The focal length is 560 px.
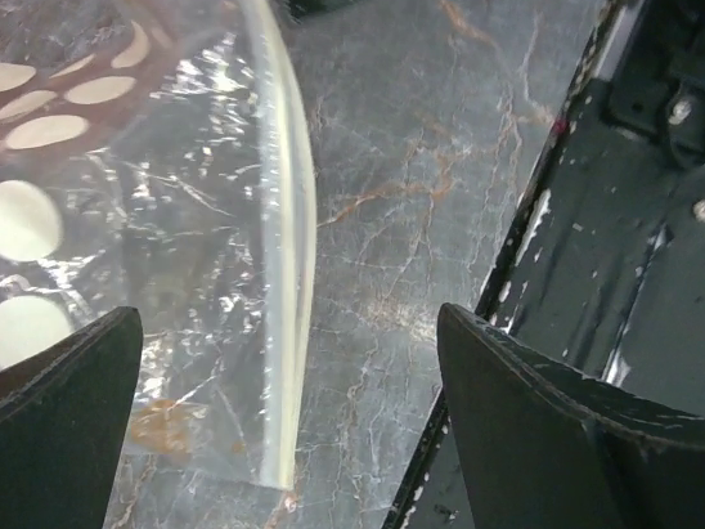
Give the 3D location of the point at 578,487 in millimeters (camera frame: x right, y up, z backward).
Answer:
(31, -31, -81)

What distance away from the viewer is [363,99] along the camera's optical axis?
12.50 inches

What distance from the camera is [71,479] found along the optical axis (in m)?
0.098

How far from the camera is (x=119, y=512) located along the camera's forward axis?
0.257 metres

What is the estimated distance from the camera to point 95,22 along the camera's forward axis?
0.322 m

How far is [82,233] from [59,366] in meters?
0.083

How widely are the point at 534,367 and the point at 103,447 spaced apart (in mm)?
89

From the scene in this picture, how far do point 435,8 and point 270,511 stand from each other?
0.962 ft

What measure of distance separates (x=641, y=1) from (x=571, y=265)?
0.172m

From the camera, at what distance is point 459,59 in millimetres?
327

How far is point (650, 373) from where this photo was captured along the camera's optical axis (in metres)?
0.285

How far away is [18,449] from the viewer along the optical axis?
79mm

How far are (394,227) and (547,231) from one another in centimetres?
8.0

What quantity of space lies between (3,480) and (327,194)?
0.240m

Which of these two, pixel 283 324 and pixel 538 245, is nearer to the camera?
pixel 283 324

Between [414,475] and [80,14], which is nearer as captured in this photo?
[414,475]

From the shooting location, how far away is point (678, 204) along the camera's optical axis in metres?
0.308

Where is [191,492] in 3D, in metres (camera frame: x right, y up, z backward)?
(-0.078, -0.109, -0.262)

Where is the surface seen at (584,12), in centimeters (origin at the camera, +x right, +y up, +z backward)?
(13.6, 14.9, -33.9)

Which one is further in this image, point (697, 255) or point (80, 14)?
point (80, 14)

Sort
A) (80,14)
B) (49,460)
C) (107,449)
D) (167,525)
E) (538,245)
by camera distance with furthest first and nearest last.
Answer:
1. (80,14)
2. (538,245)
3. (167,525)
4. (107,449)
5. (49,460)

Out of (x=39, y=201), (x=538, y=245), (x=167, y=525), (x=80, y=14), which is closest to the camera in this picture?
(x=39, y=201)

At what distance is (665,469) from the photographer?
63mm
